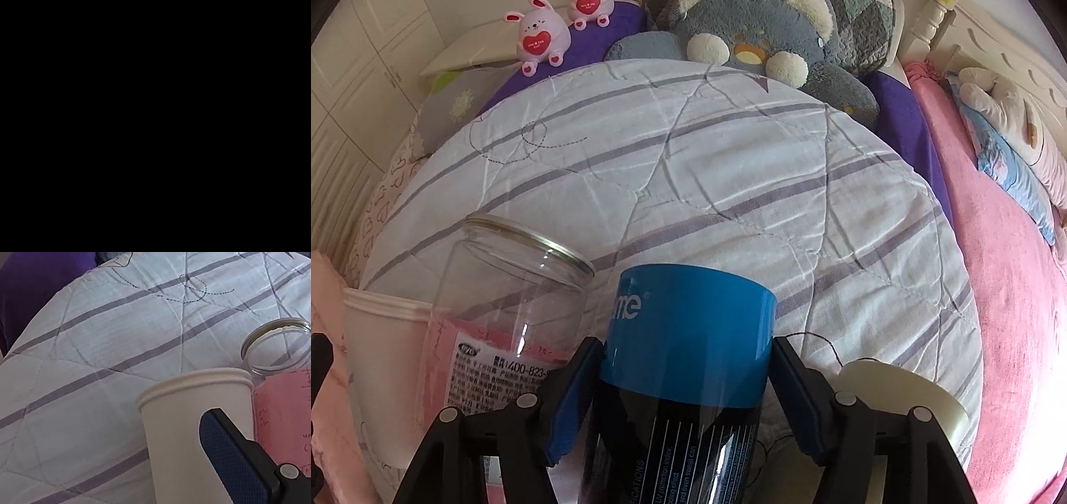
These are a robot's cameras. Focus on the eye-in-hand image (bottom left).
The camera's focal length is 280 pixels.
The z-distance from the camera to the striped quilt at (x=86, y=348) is 22.5 cm.
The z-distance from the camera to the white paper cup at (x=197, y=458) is 13.8 cm.
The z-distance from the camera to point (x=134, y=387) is 21.4 cm.
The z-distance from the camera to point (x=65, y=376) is 20.9 cm.
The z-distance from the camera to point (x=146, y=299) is 26.3 cm.
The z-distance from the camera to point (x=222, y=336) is 25.3 cm.
